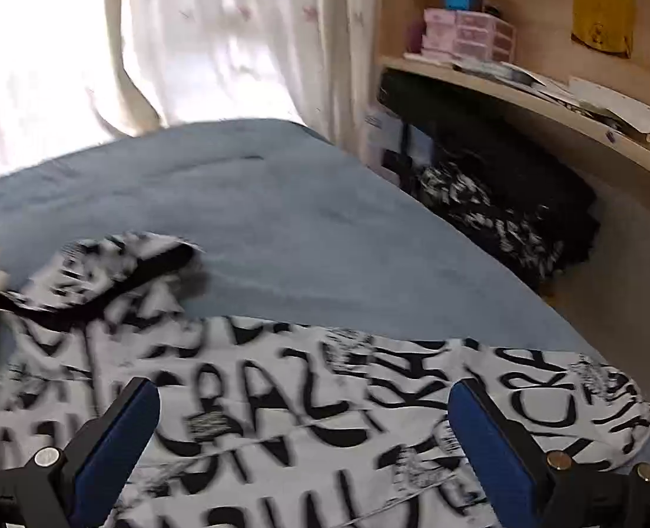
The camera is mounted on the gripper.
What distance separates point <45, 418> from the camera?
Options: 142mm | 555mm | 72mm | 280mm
280mm
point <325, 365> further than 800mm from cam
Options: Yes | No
No
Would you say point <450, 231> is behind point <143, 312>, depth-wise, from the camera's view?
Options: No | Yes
Yes
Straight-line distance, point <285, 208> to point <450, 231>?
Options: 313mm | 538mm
313mm
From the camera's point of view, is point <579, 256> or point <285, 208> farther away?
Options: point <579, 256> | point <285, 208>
point <579, 256>
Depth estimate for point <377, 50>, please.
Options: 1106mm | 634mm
1106mm
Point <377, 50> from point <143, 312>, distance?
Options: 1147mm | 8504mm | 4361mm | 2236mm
1147mm
